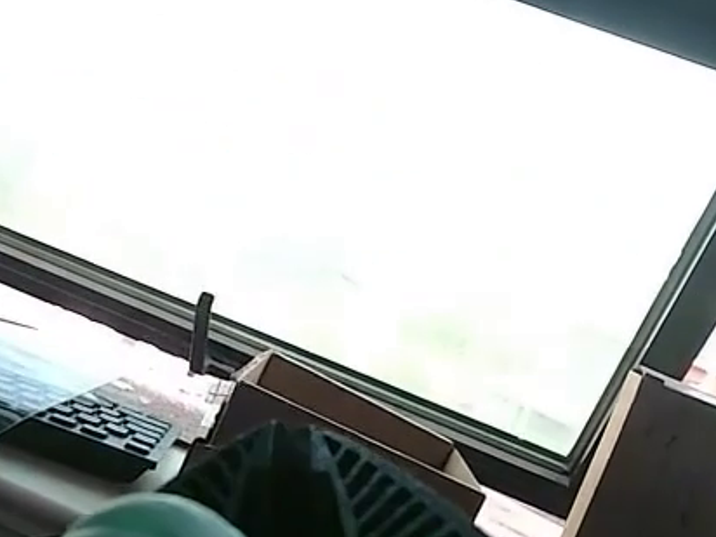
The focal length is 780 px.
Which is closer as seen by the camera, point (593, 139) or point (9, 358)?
point (9, 358)

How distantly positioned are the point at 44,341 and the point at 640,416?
0.464 meters

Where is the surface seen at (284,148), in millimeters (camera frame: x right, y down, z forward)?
(-84, -137, 907)

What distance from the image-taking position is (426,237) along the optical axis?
92.3 cm

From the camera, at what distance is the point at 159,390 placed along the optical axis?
0.673 metres

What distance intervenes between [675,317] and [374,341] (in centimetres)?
35.3

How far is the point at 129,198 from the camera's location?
0.953 metres

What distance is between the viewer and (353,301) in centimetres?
95.7

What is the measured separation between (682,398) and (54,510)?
0.402 meters

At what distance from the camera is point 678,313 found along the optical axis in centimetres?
89.2

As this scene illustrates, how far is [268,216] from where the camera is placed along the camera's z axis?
0.936m

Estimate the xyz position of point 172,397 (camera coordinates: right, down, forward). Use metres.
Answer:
(-0.160, 0.111, 0.673)

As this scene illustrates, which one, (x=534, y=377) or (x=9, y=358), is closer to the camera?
(x=9, y=358)

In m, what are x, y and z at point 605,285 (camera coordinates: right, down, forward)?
(0.290, 0.021, 0.914)

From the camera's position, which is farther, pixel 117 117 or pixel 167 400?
pixel 117 117

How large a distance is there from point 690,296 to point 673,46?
0.283 meters

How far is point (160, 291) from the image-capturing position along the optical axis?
993 mm

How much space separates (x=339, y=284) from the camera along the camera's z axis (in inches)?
37.48

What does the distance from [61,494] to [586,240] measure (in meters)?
0.650

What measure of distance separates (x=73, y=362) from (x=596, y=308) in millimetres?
594

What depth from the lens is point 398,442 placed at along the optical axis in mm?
646
